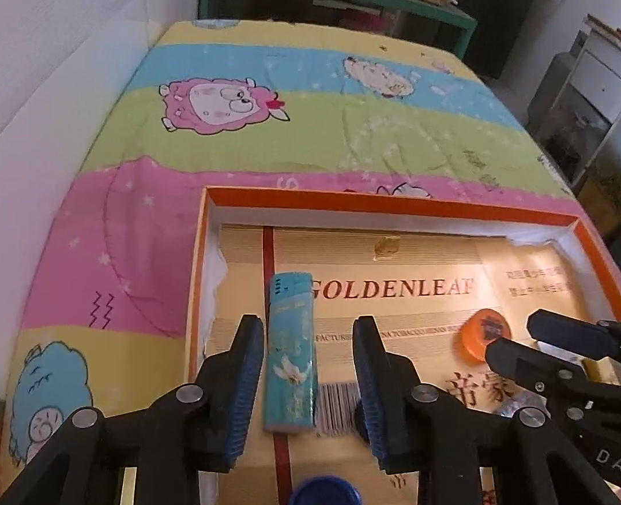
i need the depth for the teal lighter near (290, 355)
Measure in millimetres. No need to be exact. Answer: 158 mm.
How far would I have to move to get from the orange-rimmed box lid near (392, 208) to the teal lighter near (290, 355) in a straight line? Measure in millimetres. No need to be exact. Answer: 111 mm.
quick q: the orange-rimmed box lid near (392, 208) under 500 mm from the cam? True or false? Answer: True.
Estimate the distance between the camera and pixel (357, 163). Measure in millimetres. No need to be exact. Answer: 275 mm.
Which would the camera see as farther away: pixel (74, 132) or the cartoon-print quilt near (260, 115)? Answer: The cartoon-print quilt near (260, 115).
